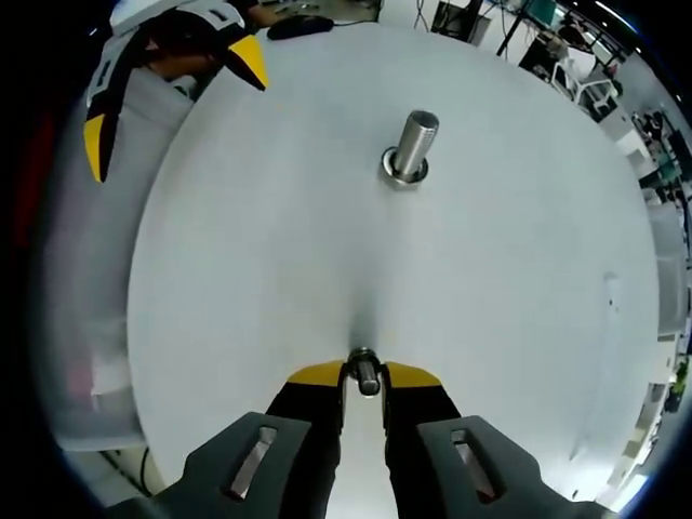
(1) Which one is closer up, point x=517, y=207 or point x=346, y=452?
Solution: point x=346, y=452
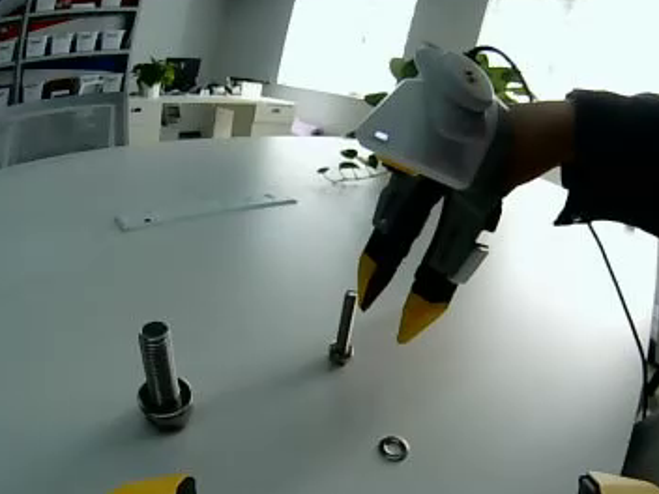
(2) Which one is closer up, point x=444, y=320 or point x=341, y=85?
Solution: point x=444, y=320
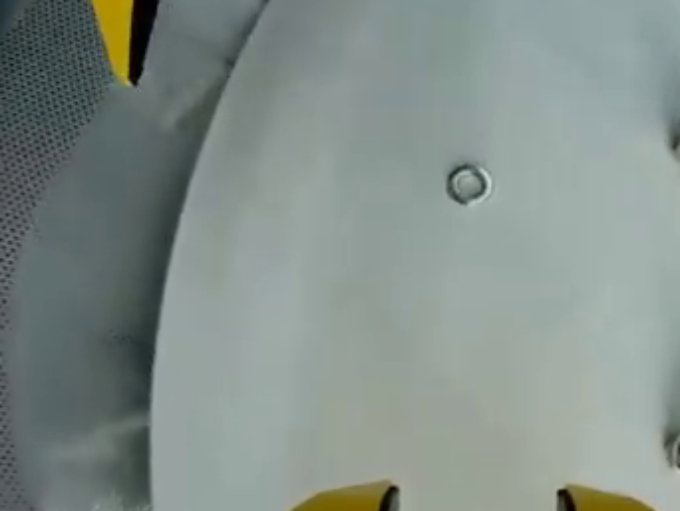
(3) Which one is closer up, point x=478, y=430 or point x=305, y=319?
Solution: point x=478, y=430
